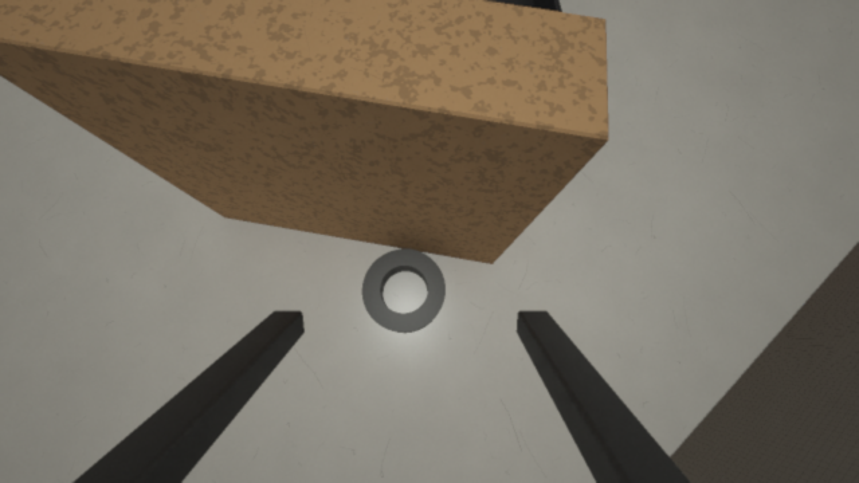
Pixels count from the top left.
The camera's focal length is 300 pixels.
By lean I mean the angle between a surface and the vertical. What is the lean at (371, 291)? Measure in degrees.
90
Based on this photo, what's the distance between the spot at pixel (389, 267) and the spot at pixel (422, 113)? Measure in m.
0.130
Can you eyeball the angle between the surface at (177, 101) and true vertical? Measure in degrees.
0
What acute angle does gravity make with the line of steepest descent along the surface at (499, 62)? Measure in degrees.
90
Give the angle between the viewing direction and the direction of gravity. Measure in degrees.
19
